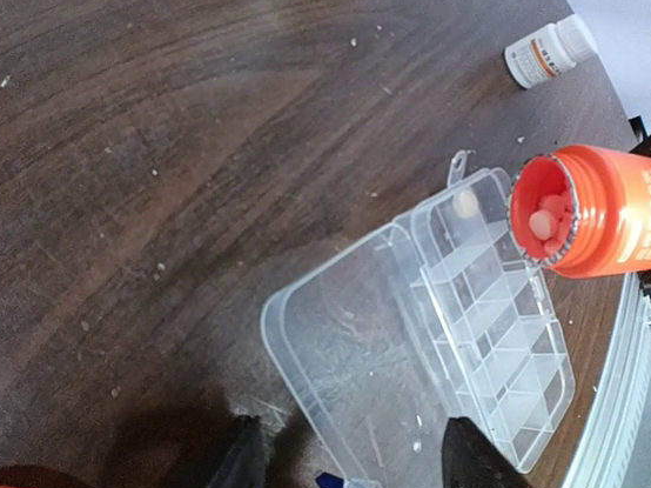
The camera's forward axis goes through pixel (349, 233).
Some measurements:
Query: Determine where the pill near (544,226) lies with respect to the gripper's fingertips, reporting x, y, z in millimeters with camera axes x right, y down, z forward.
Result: (70, -55, 40)
